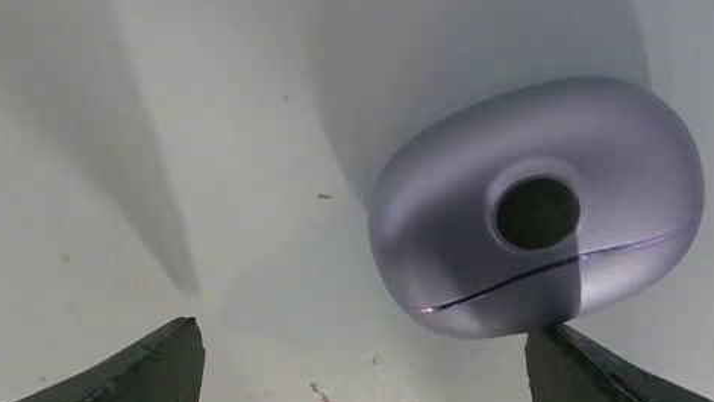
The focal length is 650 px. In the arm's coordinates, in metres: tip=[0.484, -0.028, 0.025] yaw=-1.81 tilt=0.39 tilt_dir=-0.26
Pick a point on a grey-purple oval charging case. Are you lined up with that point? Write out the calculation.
Grey-purple oval charging case: pixel (537, 204)
Spot straight below the gripper: (363, 311)
Offset right in the image ~ 0.030 m
Offset up in the image ~ 0.040 m
Image right, in the arm's axes = (cos(yaw), sin(yaw)) = (cos(-1.81), sin(-1.81)) = (-0.237, -0.972)
Image up, in the arm's axes = (-sin(yaw), cos(yaw)) = (0.972, -0.237)
Move = offset right * image right + offset up * image up = 0.030 * (-0.237, -0.972) + 0.040 * (0.972, -0.237) = (0.032, -0.039) m
New position = tip + move = (0.484, -0.028) + (0.032, -0.039) = (0.516, -0.067) m
Length of the move = sqrt(0.032**2 + (-0.039)**2) = 0.050 m
Lined up (within 0.02 m)? 0.050 >= 0.02, so no
